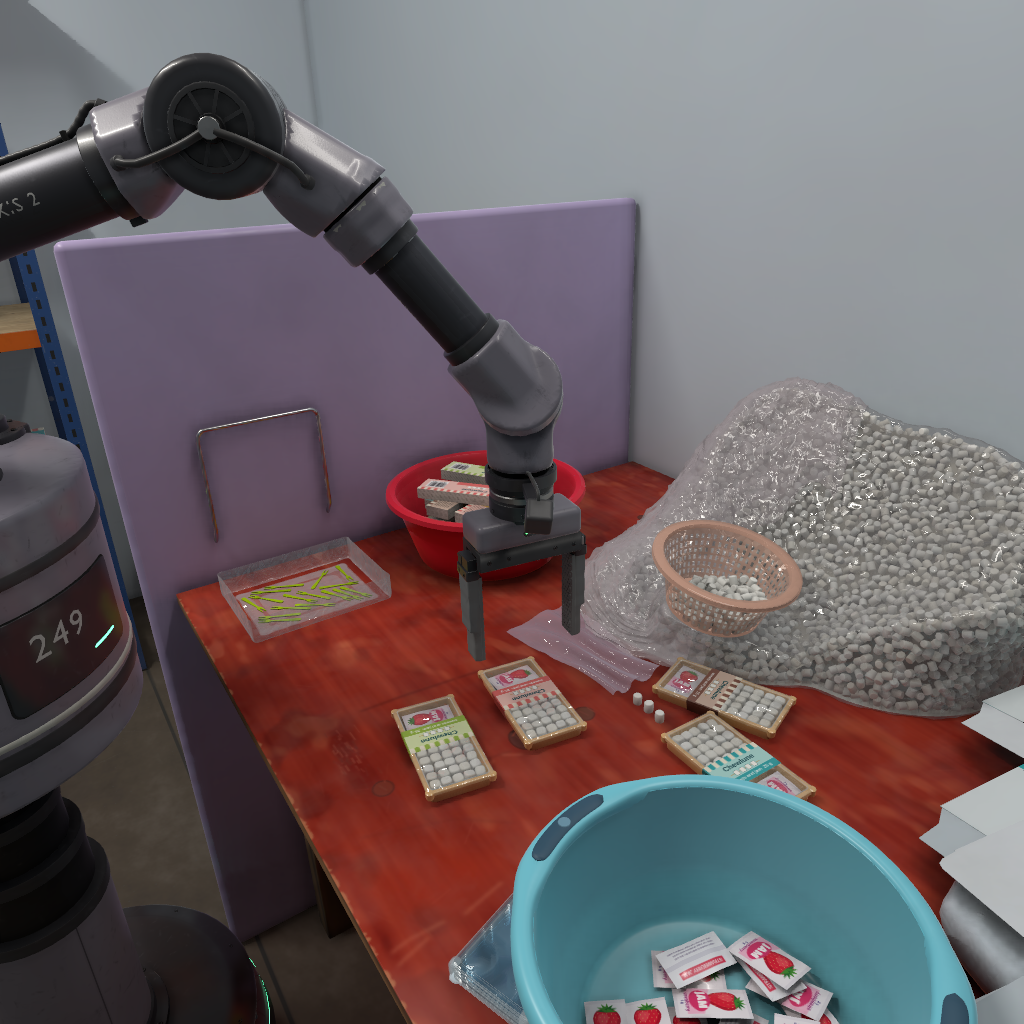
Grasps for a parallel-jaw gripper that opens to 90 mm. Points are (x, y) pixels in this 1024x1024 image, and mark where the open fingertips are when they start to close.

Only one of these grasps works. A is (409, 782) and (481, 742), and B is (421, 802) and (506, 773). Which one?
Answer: A

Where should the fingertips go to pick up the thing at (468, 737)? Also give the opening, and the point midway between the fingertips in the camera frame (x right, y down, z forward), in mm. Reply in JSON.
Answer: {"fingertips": [[398, 762], [482, 737]], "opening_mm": 90, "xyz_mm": [-73, 244, 813]}

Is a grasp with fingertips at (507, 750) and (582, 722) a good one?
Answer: No

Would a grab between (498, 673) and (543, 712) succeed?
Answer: No

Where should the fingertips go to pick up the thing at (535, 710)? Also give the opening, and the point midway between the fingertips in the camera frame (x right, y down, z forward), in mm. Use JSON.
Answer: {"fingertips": [[491, 717], [565, 694]], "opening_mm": 90, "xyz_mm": [19, 213, 873]}

